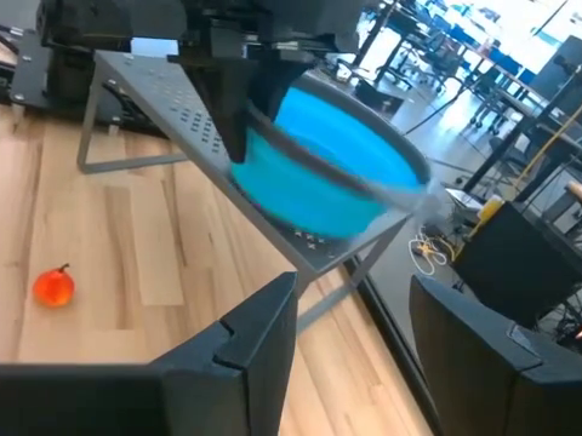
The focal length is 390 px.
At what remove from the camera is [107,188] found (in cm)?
49.5

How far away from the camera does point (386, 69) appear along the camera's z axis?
15.300ft

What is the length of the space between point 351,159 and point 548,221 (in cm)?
246.1

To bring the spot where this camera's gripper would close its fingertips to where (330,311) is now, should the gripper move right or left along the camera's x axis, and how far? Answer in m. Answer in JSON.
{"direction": "right", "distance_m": 0.032}

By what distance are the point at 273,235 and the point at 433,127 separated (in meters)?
4.74

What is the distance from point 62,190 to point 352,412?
400 millimetres

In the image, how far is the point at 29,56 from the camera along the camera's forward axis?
0.58 metres

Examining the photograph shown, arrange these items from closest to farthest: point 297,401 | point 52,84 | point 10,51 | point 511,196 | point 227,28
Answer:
point 227,28 → point 297,401 → point 52,84 → point 10,51 → point 511,196

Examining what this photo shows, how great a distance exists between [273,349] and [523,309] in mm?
2461

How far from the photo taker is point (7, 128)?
1.621 feet

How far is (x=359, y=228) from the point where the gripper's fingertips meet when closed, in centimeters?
21.3

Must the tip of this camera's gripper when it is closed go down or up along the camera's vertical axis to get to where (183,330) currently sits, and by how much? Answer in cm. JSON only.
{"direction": "down", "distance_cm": 9.1}

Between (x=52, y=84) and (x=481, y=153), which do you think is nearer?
(x=52, y=84)

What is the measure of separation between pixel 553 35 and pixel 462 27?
0.97 meters

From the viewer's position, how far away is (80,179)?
485 millimetres

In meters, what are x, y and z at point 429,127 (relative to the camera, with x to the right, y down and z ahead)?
(1.653, -1.073, 4.549)

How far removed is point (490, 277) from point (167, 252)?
224.0cm

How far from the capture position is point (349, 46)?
0.928 feet

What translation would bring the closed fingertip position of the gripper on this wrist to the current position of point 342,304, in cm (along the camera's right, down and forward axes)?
(5.0, 9.8, 41.9)

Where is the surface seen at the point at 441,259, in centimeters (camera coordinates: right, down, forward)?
(97.9, 27.0, 246.8)

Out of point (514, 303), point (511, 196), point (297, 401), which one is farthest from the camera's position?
point (511, 196)

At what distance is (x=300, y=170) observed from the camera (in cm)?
26.7

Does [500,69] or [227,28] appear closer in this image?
[227,28]

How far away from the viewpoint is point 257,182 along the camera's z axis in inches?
11.87

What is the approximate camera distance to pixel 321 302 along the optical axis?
1.678 ft

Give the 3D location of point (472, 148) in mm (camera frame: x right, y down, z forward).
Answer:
(2235, -859, 4664)

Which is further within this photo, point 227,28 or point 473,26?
point 473,26
